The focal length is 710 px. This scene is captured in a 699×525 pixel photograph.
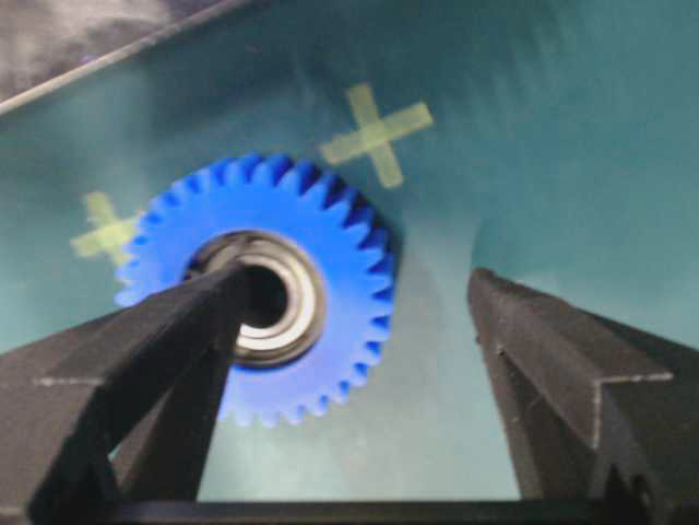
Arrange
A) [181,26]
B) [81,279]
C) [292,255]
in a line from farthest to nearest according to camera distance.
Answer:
[81,279] > [292,255] > [181,26]

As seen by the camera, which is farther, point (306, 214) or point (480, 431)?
point (480, 431)

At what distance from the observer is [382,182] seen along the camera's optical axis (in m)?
0.171

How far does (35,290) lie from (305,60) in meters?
0.094

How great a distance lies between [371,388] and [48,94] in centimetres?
10.9

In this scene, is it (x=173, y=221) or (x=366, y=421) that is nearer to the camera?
(x=173, y=221)

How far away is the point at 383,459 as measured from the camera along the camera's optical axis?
19.4 cm

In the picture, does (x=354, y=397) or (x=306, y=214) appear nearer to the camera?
(x=306, y=214)

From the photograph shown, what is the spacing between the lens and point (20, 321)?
19.3cm

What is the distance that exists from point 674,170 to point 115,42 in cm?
12.6

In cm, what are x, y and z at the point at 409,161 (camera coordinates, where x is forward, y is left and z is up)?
(16.9, -1.5, 2.7)

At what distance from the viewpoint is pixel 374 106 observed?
166mm

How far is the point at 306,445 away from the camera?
195 millimetres

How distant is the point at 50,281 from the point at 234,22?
83 millimetres

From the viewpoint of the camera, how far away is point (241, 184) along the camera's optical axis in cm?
15.7

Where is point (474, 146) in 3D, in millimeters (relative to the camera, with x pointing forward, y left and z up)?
(166, -30, 30)

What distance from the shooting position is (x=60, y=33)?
14.4cm

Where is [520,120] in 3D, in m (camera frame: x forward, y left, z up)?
(0.164, -0.040, 0.035)

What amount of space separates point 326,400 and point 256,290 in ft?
0.106

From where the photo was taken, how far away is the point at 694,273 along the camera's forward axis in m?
0.171

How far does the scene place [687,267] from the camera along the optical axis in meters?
0.171

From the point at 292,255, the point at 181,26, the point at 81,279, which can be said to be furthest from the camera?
the point at 81,279

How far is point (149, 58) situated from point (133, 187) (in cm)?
3.2
